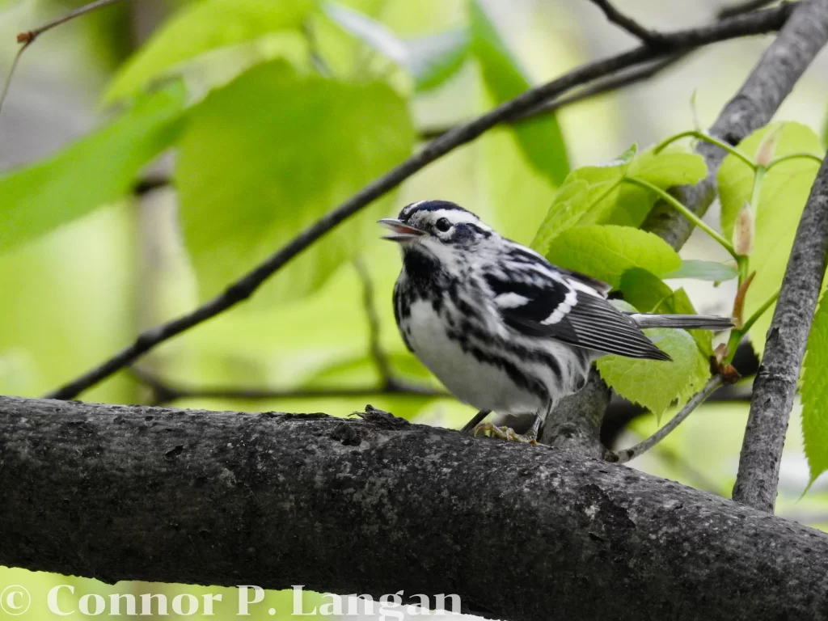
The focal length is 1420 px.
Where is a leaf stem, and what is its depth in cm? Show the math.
Pixel: (685, 213)
Opposite edges: (624, 177), (737, 255)
Span in the image = sqrt((737 - 624)^2 + (255 - 177)^2) = 137 px
Actual span: about 4.1 cm
Distance from the camera = focal length * actual span / span in the image = 1420 * 4.1 / 137 = 42.5 cm
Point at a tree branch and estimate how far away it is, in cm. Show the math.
Pixel: (411, 169)
Opposite edges: (53, 392), (783, 5)
Span in the image = sqrt((783 - 53)^2 + (392 - 5)^2) = 826 px
Actual span: about 28.2 cm
Distance from the camera = focal length * actual span / span in the image = 1420 * 28.2 / 826 = 48.5 cm
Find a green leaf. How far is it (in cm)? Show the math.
Pixel: (283, 173)
Opposite edges: (192, 257), (381, 83)
Span in the image = sqrt((381 - 192)^2 + (257 - 83)^2) = 257 px
Actual span: about 8.5 cm
Distance from the camera = focal length * actual span / span in the image = 1420 * 8.5 / 257 = 47.0 cm
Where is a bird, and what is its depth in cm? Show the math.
Pixel: (508, 316)
Opposite edges: (383, 237), (666, 361)
Span in the image = sqrt((666 - 383)^2 + (361 - 237)^2) = 309 px
Actual span: about 10.6 cm
Distance from the camera = focal length * actual span / span in the image = 1420 * 10.6 / 309 = 48.7 cm
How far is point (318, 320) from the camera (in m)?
0.574
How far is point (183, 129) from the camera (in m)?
0.466
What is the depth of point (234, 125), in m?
0.462
